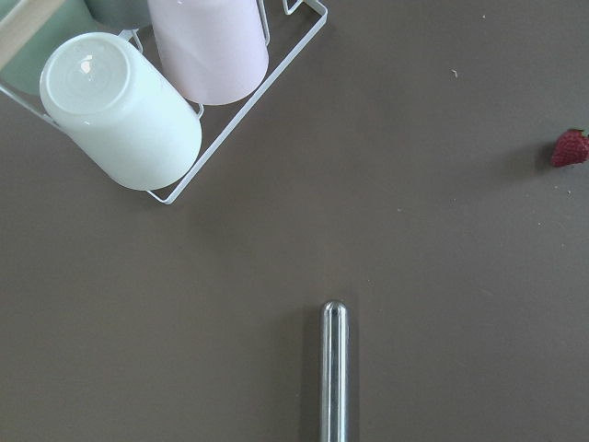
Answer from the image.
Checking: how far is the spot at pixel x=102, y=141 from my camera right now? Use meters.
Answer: 0.233 meters.
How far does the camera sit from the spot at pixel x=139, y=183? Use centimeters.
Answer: 28.3 centimeters.
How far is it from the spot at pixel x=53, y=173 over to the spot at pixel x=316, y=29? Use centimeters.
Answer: 26.8 centimeters.
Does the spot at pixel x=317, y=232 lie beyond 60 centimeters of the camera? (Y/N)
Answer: N.
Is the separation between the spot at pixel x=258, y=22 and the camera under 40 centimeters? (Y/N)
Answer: Y.
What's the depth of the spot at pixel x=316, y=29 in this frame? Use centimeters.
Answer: 39.3 centimeters.
